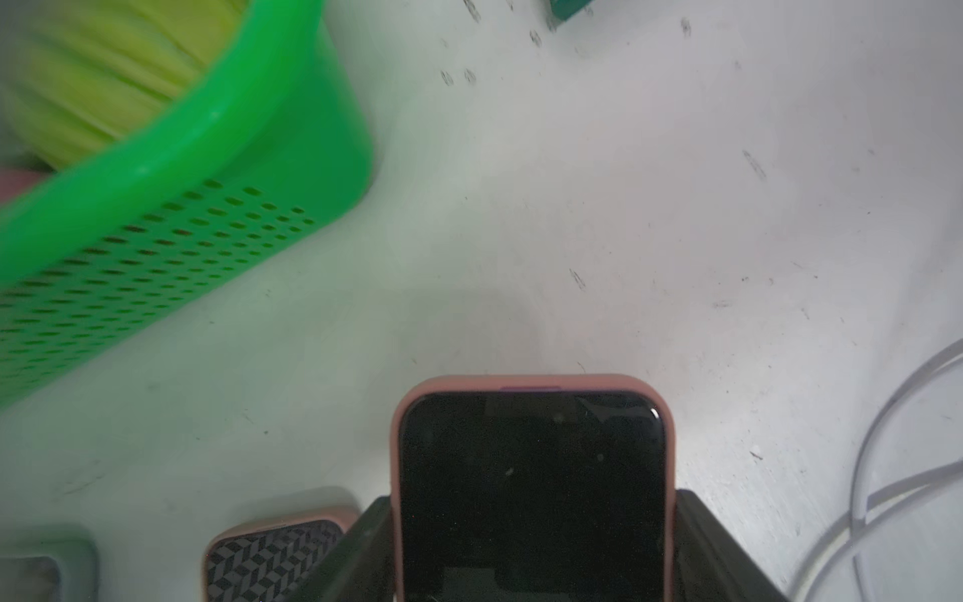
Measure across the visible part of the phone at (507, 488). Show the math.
True size ~ 6.8 cm
Opposite edges: (391, 488), (674, 488)
Size in the image = 674 - 391 = 283 px
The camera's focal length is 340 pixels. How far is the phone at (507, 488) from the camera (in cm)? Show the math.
Depth = focal length * true size / size in the image = 340 * 6.8 / 283 = 8.2 cm
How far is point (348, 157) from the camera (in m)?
0.14
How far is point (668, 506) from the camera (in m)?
0.08
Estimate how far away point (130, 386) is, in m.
0.18
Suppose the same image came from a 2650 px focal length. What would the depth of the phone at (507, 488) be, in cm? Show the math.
Depth = focal length * true size / size in the image = 2650 * 6.8 / 283 = 63.7 cm
